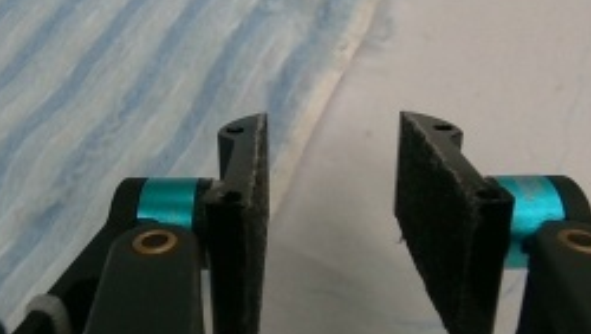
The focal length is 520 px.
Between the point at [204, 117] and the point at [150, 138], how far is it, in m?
0.016 m or so.
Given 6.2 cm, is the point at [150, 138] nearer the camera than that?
No.
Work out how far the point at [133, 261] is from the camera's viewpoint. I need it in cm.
Roughly 6.5 cm.
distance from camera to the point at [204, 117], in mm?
Somewhere near 139 mm.
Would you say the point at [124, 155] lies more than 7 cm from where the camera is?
Yes.
